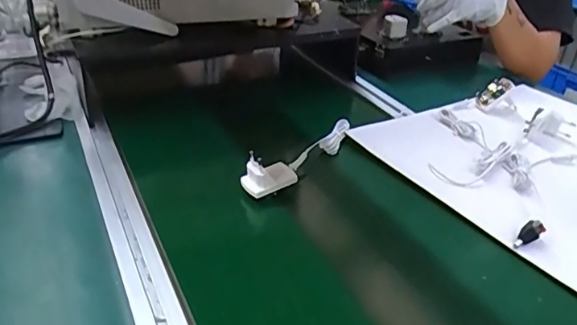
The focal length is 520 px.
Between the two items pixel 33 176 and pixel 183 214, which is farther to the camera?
pixel 183 214

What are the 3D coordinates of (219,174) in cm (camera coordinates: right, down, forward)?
(-11.4, 2.1, 86.1)

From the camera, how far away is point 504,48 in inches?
39.20

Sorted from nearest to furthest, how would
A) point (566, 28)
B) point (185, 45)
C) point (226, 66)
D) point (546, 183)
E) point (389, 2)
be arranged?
1. point (546, 183)
2. point (185, 45)
3. point (566, 28)
4. point (389, 2)
5. point (226, 66)

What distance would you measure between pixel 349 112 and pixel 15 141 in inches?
22.14

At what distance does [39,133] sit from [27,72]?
0.568 ft

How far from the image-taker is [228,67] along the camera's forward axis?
158.8 cm

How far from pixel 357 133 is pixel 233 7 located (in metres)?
0.314

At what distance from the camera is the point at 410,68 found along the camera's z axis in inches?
38.57

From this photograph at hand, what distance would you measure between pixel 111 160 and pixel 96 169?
14.5 centimetres

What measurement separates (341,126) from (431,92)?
35.7 cm

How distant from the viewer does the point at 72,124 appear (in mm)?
772

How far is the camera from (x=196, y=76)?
143.0 cm

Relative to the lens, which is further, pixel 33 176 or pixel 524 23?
pixel 524 23

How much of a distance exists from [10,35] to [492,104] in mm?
903

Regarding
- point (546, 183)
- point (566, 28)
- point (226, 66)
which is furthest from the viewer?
point (226, 66)

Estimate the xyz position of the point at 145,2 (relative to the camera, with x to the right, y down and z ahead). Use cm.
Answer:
(-24.3, -27.2, 88.8)

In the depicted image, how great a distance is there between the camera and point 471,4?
945 mm

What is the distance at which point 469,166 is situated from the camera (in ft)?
2.215

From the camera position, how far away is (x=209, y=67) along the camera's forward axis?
1.468 m

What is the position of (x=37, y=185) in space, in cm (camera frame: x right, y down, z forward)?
(-32.3, 2.9, 67.4)

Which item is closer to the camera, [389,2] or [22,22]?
[22,22]

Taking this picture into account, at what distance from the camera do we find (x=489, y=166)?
67.8 centimetres
